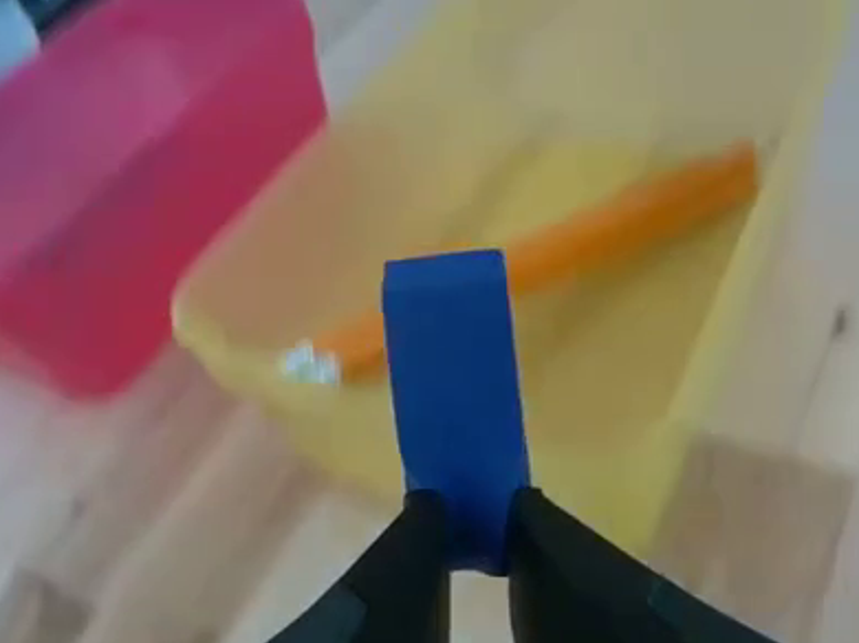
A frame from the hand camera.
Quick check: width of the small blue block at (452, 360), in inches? 0.7
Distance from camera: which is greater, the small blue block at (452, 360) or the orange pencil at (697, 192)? orange pencil
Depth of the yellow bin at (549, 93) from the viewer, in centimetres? 28.2
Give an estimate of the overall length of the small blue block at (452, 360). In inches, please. 1.8
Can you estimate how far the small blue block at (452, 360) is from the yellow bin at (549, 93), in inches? 8.7
